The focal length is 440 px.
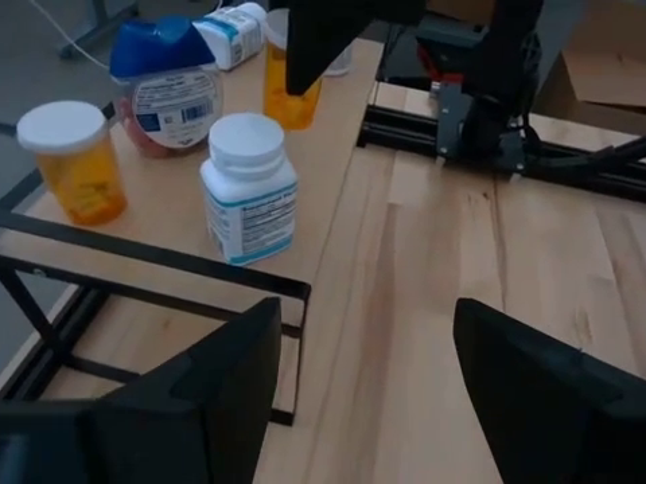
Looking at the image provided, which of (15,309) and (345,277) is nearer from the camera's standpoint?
(345,277)

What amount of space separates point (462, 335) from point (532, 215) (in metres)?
0.522

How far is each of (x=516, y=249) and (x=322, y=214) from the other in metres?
0.310

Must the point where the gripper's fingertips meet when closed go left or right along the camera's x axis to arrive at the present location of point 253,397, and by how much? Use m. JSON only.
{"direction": "left", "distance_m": 0.026}

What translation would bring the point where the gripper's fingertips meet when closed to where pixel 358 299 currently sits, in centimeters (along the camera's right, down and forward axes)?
(2.4, 3.9, 33.8)

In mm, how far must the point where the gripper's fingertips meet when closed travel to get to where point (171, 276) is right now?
187

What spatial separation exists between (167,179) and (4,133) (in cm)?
204.0

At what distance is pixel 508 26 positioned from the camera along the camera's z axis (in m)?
0.485

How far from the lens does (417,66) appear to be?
87.45 inches

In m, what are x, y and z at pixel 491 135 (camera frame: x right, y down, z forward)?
(0.230, -0.146, 0.587)

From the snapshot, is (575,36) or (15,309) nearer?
(15,309)

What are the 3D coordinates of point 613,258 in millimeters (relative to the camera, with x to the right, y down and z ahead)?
(356, 21, 521)

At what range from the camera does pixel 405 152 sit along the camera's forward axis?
625mm

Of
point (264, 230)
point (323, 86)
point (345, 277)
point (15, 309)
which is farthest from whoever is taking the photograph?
point (15, 309)

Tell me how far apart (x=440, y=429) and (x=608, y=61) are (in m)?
2.552

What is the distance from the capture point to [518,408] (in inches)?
3.05

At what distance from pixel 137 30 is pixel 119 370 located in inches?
10.53

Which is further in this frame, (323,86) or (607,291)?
(607,291)

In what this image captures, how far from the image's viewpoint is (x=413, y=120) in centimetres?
65.0

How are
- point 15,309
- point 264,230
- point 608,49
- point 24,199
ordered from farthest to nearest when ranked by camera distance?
point 608,49 → point 24,199 → point 15,309 → point 264,230

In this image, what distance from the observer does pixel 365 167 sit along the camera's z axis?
1.950 feet

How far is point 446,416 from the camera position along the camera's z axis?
37.2 centimetres

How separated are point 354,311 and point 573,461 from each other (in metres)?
0.375

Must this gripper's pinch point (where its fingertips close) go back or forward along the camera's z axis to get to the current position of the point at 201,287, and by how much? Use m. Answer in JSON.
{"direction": "forward", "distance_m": 0.152}

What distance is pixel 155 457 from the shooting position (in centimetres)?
4.4

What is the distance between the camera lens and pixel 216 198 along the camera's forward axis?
0.775 ft

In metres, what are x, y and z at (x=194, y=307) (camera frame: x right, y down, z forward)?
(-0.076, 0.039, 0.260)
